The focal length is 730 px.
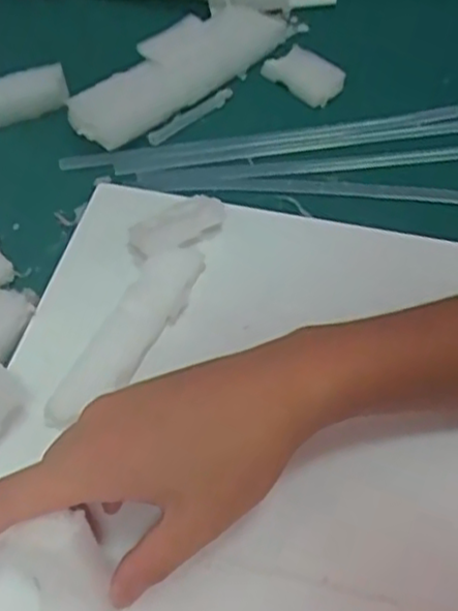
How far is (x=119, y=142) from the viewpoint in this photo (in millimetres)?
489

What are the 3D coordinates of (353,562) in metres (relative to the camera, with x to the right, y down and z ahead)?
(0.058, 0.120, 0.334)

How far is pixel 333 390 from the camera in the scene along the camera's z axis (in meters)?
0.304

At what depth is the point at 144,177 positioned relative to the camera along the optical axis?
487 mm

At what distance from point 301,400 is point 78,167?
0.861 ft

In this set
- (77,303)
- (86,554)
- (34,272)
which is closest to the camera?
(86,554)

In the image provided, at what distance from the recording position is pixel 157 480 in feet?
0.977

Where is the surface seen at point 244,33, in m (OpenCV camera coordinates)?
(0.012, -0.198, 0.542)

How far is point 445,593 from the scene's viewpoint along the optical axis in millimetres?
319

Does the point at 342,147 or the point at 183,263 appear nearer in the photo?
the point at 183,263

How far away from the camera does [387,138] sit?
0.484 m

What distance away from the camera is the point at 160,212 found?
1.430ft

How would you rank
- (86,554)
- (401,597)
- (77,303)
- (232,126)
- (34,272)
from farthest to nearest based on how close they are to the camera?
(232,126) → (34,272) → (77,303) → (401,597) → (86,554)

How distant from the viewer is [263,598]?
0.328 metres

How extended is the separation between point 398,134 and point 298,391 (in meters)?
0.250

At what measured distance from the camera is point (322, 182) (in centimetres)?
47.6

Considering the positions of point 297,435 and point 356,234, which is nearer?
point 297,435

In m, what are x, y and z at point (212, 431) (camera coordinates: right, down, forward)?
(-0.007, 0.052, 0.299)

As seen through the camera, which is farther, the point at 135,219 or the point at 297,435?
the point at 135,219

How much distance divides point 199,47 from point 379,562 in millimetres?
367

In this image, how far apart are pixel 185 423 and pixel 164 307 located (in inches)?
4.97

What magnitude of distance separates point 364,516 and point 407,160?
246 mm

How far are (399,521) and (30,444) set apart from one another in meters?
0.193
